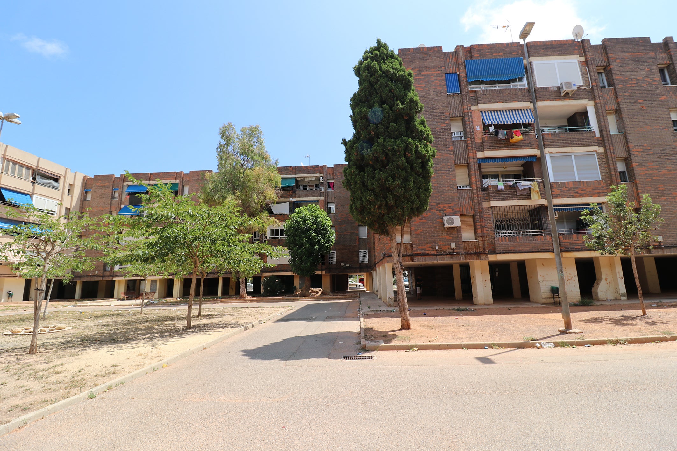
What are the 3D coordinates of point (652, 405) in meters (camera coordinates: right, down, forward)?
(4.17, 2.39, 4.32)

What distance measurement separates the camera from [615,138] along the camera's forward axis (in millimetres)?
20062

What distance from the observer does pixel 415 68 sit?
20.7m

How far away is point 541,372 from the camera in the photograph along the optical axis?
6.12 m

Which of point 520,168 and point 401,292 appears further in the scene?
point 520,168

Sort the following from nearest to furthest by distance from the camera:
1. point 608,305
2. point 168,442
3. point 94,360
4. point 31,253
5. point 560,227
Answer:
point 168,442, point 94,360, point 31,253, point 608,305, point 560,227

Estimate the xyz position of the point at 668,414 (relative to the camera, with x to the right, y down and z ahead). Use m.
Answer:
(4.06, 2.34, 4.01)

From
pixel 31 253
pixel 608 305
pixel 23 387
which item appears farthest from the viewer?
pixel 608 305

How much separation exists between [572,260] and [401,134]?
14.8 metres

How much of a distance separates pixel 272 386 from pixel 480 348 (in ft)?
19.0

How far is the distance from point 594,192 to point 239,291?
3544 cm

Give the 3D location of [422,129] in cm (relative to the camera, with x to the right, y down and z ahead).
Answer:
(292, -336, 1136)

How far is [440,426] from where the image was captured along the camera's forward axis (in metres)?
3.92

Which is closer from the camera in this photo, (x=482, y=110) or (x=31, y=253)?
(x=31, y=253)

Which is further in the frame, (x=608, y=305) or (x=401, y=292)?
(x=608, y=305)

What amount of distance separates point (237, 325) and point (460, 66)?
2019cm

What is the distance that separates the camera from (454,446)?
3.45 meters

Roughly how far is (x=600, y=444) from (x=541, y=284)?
59.4 ft

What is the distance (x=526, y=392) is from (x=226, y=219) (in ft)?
38.9

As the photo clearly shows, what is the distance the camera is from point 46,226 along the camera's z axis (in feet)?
28.7

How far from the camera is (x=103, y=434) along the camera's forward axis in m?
4.05

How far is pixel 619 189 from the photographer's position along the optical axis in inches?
555

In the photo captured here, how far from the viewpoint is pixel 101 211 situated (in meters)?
39.3
